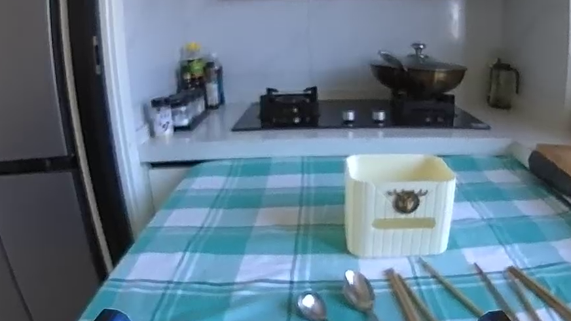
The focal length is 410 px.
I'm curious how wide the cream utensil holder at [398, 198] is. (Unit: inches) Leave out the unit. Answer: 6.3
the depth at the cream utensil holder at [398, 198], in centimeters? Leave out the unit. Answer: 56.6
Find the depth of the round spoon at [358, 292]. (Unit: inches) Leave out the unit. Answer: 19.9
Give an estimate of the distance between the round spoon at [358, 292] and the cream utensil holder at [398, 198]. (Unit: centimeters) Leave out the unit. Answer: 15.0
